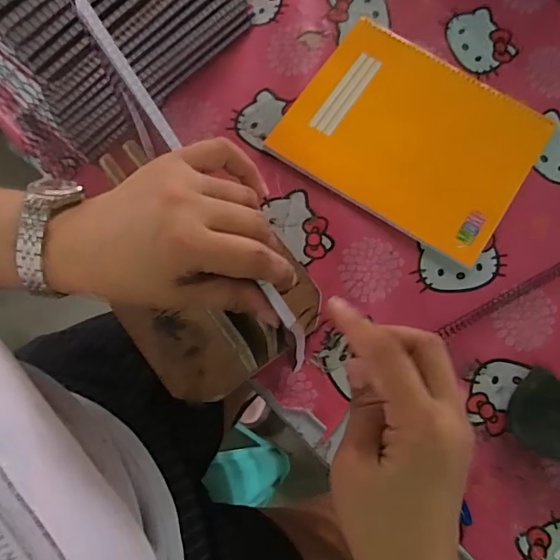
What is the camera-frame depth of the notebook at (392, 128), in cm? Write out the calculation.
Opposite edges: (310, 80), (514, 198)
Real size across the view: about 24.9 cm
Size in pixels = sqrt((514 - 310)^2 + (198 - 80)^2) = 236 px
Focal length: about 490 px
Depth = focal length * real size / size in pixels = 490 * 24.9 / 236 = 51.7 cm
